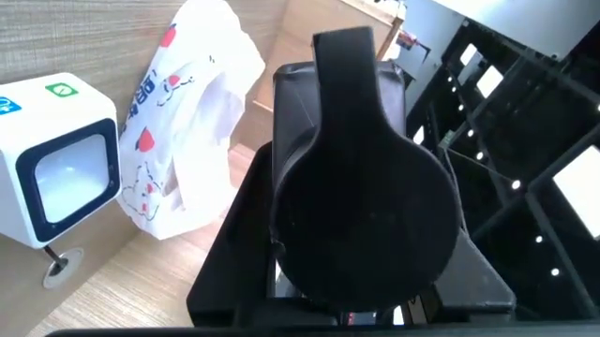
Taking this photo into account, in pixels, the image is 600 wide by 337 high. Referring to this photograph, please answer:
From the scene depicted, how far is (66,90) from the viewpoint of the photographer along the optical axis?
0.24m

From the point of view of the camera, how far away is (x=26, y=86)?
22.1cm

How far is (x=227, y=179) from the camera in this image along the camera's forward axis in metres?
0.56

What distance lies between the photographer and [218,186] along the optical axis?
0.54 m

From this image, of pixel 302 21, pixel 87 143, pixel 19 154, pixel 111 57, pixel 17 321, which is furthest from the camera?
pixel 302 21

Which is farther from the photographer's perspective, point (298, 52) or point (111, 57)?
point (298, 52)

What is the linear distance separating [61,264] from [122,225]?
106 mm

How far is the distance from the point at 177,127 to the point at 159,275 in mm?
300

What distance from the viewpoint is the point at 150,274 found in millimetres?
503

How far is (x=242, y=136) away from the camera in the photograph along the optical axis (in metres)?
0.87

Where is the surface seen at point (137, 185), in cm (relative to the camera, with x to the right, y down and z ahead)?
(-19.5, 2.1, 36.7)

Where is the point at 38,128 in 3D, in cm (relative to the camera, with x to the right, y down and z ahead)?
(-17.3, -2.7, 20.0)

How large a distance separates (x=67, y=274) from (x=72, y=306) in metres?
0.05

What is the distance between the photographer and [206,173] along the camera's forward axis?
53.8 centimetres

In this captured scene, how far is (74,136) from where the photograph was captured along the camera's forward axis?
0.23 meters

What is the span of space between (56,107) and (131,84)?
0.442 feet

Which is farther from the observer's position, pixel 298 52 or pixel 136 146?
pixel 298 52

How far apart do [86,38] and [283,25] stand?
544mm

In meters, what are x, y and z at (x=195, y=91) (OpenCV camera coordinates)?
(-0.111, -0.083, 0.326)

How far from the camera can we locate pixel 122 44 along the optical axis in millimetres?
302

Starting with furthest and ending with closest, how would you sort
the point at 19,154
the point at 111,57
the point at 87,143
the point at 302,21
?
the point at 302,21 → the point at 111,57 → the point at 87,143 → the point at 19,154

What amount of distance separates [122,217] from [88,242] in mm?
64

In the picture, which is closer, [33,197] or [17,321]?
[33,197]
